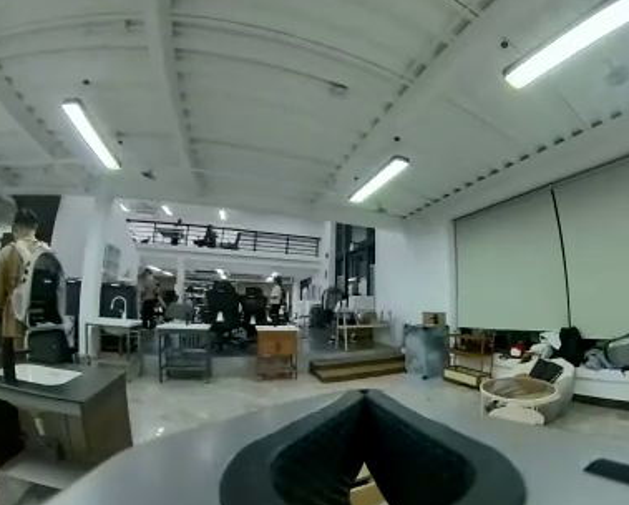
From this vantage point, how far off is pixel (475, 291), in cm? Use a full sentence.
Along the camera's viewing axis, pixel (475, 291) is 335.6 centimetres out.
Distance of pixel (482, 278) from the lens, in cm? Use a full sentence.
From the viewpoint of this photo, pixel (482, 278) is 326.6 centimetres away.
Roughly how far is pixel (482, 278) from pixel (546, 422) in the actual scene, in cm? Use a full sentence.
The distance from pixel (482, 278) to pixel (546, 422) is 232.0 centimetres.
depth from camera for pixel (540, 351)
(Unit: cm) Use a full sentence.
Seen from the camera, pixel (540, 351) lies at a depth of 202.3 centimetres.
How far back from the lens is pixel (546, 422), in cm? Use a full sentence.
Looking through the camera, pixel (546, 422) is about 132.3 centimetres away.
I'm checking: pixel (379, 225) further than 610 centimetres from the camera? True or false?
False
